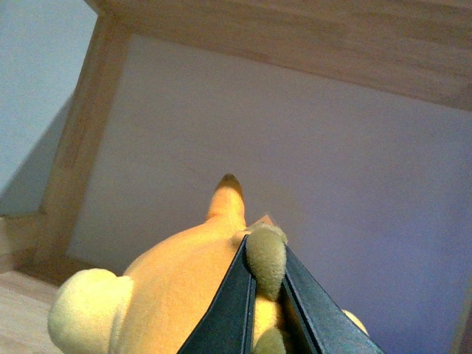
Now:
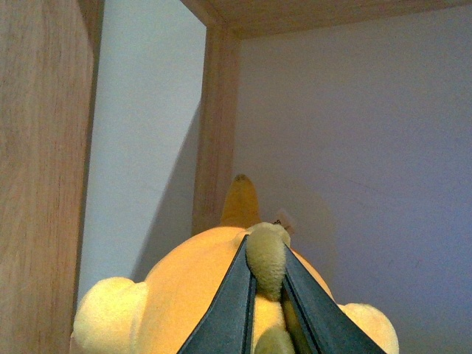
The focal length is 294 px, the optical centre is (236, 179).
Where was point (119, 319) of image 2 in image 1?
moved
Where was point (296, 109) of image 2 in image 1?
[161, 104]
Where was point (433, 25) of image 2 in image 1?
[262, 75]
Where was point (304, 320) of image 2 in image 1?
on the gripper
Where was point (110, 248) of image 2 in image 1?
out of view
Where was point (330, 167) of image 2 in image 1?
[176, 155]
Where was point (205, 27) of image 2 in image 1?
[96, 15]
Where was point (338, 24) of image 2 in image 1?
[204, 50]
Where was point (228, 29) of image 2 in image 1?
[118, 22]
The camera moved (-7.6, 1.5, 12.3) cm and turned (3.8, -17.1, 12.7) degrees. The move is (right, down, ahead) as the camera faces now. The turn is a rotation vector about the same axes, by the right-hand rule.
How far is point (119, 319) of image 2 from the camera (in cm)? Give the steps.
In image 1: it moved, so can't triangulate
Estimated depth ≈ 12.8 cm
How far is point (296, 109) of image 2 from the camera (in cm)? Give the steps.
In image 1: (161, 104)
Lens distortion: small
Corrected for the turn = (161, 104) rotated by (-3.8, 17.1, -12.7) degrees = (238, 135)
Shift in x = 238 − 296 = -58 px
Pixels from centre = 238 − 236 = 2 px
Depth = (focal length × move right − pixels from centre × move ahead) ÷ shift = (294 × (-7.6) − 2 × 12.3) ÷ (-58) = (-2234.4 − 24.6) ÷ (-58) = -2259 ÷ (-58) = 38.9 cm
